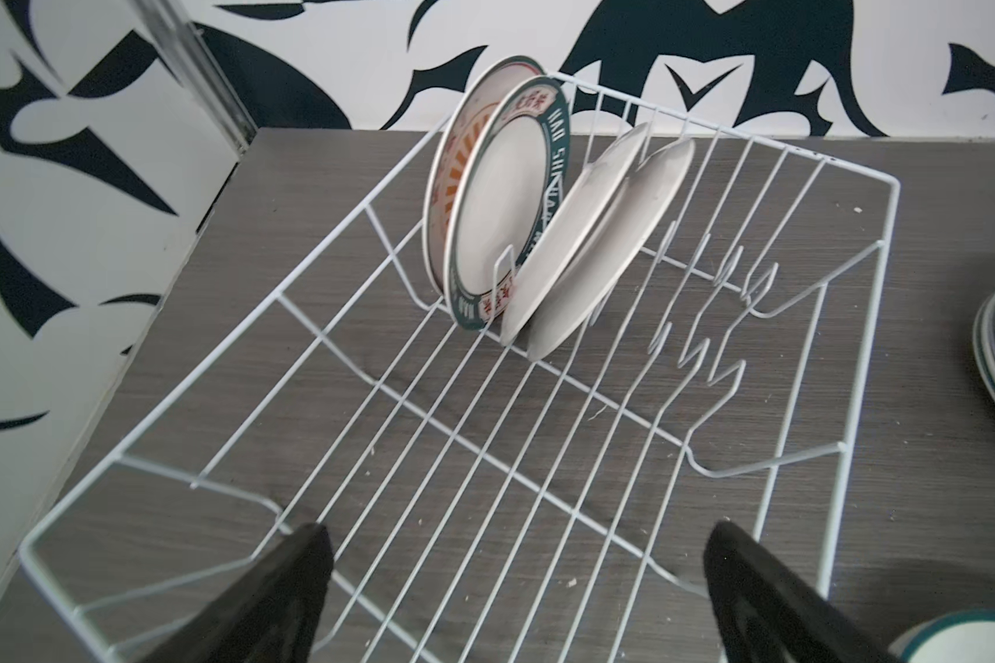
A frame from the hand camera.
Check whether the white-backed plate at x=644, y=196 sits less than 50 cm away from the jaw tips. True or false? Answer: true
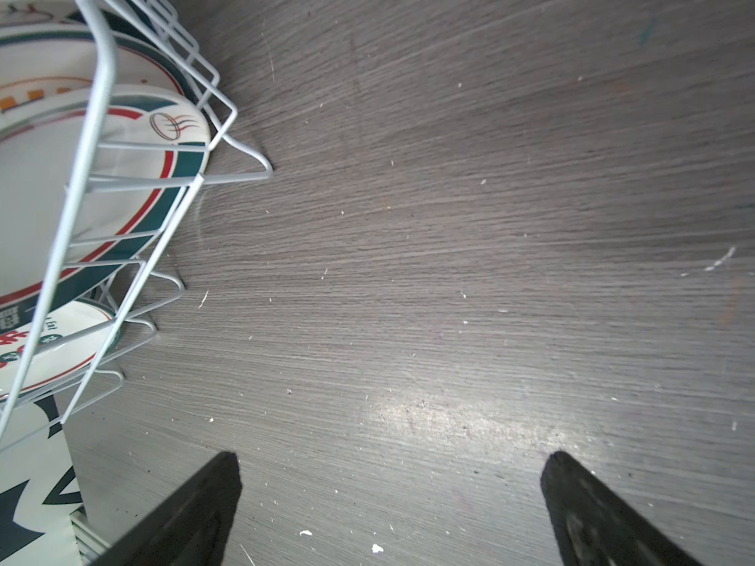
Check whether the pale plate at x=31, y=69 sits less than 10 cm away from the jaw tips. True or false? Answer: false
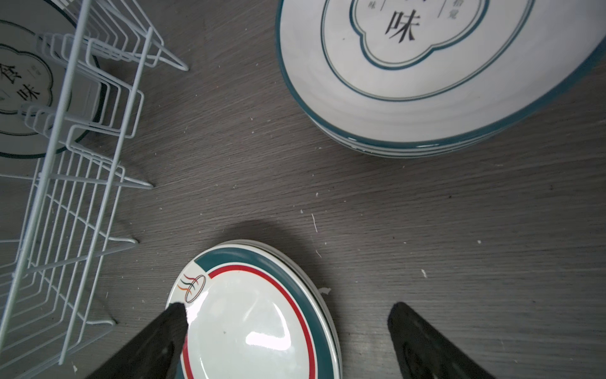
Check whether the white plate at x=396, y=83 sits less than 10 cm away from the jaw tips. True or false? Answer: false
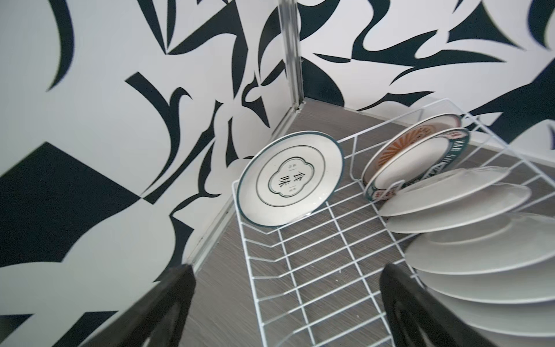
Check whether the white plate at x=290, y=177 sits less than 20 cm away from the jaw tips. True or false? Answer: false
